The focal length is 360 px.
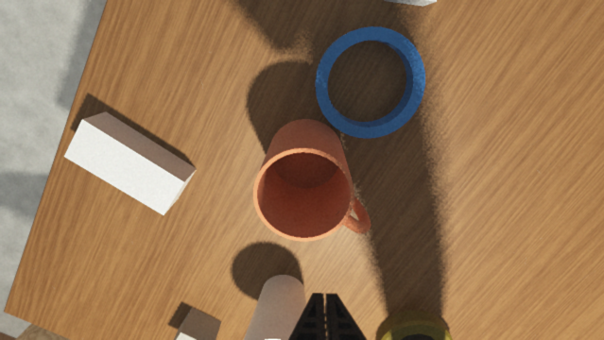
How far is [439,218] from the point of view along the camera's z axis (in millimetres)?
384

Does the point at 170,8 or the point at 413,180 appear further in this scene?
the point at 413,180

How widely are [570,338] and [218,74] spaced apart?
513mm

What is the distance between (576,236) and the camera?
387 mm

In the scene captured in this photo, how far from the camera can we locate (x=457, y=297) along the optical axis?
41.8 cm

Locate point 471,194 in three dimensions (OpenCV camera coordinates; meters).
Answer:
(0.178, 0.025, 0.374)

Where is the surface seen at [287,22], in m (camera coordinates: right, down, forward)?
(-0.013, -0.134, 0.322)

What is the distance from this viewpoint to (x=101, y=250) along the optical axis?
0.409 metres

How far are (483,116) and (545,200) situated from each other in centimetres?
11.9

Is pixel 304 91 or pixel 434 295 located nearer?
pixel 304 91

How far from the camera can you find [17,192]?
1220 millimetres

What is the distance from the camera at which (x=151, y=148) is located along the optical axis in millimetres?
350

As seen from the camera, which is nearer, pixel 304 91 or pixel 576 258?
pixel 304 91

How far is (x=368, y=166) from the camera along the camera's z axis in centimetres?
36.7

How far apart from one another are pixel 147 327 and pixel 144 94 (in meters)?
0.290

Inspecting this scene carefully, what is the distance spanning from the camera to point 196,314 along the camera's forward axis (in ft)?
1.402

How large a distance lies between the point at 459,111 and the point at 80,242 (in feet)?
1.421
